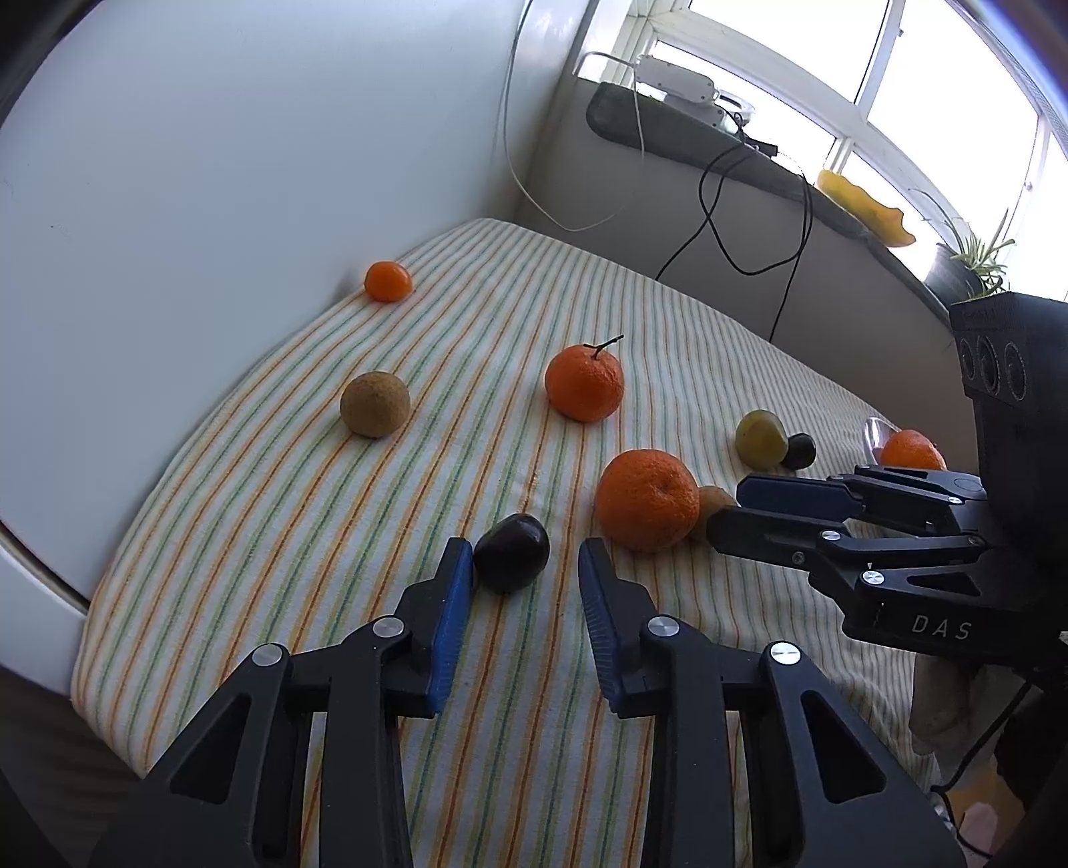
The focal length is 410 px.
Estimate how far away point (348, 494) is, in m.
0.132
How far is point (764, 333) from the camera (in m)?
0.539
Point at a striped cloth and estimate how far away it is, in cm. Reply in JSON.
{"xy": [284, 529], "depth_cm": 11.6}
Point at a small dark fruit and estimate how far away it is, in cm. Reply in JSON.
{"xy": [513, 549], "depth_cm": 11.7}
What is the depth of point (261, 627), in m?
0.094
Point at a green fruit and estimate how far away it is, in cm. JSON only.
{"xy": [761, 435], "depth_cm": 20.5}
